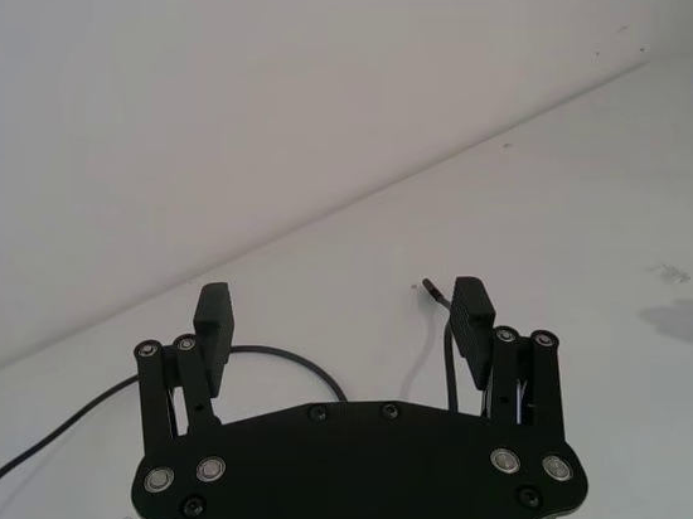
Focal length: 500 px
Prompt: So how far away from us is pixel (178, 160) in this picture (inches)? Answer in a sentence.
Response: Pixel (178, 160) has a depth from the camera of 16.3 in.

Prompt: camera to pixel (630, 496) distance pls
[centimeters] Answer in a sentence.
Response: Along the camera's viewing axis, pixel (630, 496) is 25.3 cm out.

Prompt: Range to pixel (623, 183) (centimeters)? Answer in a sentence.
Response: Pixel (623, 183) sits 49.9 cm from the camera.

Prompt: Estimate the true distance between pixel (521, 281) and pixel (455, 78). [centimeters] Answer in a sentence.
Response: The real-world distance between pixel (521, 281) and pixel (455, 78) is approximately 28.3 cm.

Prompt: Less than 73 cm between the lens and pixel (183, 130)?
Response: yes

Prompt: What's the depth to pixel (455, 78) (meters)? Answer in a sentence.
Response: Relative to the camera, pixel (455, 78) sits at a depth of 0.575 m.

